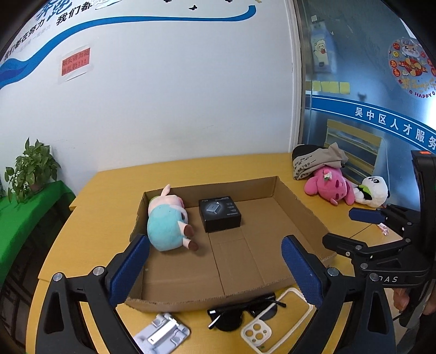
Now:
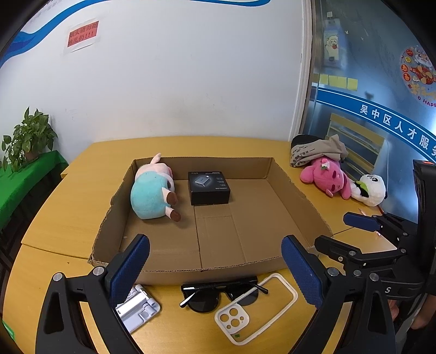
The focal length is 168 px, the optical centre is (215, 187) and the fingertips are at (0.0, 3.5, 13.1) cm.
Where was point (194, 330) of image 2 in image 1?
[222, 347]
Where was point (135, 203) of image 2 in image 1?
[152, 237]
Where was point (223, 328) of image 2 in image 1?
[249, 342]
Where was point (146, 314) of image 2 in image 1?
[178, 338]
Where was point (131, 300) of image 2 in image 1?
[162, 328]
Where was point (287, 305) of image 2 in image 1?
[304, 315]
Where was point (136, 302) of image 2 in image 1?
[167, 329]
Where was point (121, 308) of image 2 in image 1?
[154, 336]
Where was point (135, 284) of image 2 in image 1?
[163, 312]
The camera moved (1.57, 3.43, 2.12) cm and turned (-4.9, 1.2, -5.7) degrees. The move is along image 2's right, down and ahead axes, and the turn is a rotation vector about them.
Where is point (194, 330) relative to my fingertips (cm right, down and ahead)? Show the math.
In image 1: (222, 347)
Lens distortion: too large to triangulate
Depth by eye ≈ 19.0 cm
Right of the camera ≈ -3.4 cm
Down from the camera ≈ 22.4 cm
From the fingertips = (right, down, depth) − fingertips = (-3.4, 22.4, 19.0) − (0.0, 3.5, 13.1) = (-3.4, 18.9, 5.9) cm
Between the fingers? no
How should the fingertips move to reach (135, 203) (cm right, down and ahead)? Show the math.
In image 1: (152, 237)
Lens distortion: too large to triangulate
Depth by eye ≈ 32.3 cm
Right of the camera ≈ -17.0 cm
Down from the camera ≈ 3.2 cm
From the fingertips = (right, down, depth) − fingertips = (-17.0, 3.2, 32.3) − (0.0, 3.5, 13.1) = (-17.0, -0.3, 19.2) cm
Between the fingers? no
